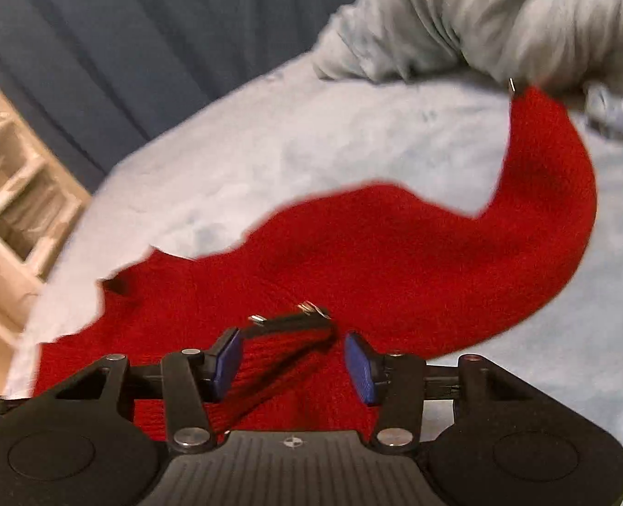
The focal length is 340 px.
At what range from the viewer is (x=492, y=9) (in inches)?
11.85

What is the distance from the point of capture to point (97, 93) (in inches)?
38.08

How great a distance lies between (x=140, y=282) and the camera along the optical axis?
1.294ft

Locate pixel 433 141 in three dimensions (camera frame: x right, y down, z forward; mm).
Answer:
(150, -136, 392)

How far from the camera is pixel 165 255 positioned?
15.74 inches

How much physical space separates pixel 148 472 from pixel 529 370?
0.212 m

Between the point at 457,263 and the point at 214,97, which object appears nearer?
the point at 457,263

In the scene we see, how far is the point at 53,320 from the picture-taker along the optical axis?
0.519m

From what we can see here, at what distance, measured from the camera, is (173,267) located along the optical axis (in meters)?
0.381

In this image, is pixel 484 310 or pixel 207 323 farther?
pixel 207 323

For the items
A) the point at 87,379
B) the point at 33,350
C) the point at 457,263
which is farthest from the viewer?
the point at 33,350

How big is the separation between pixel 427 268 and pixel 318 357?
0.321 feet

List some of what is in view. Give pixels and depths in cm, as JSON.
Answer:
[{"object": "sleeve", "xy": [556, 187], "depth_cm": 21.3}, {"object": "grey blanket", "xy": [505, 12], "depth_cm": 29.1}]

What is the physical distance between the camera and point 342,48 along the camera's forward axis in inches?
26.03

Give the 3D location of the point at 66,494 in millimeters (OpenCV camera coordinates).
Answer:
(-37, 38, 33)

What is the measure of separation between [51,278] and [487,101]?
100.2 cm

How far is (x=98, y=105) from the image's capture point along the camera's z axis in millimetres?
995

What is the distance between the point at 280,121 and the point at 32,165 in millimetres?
1034
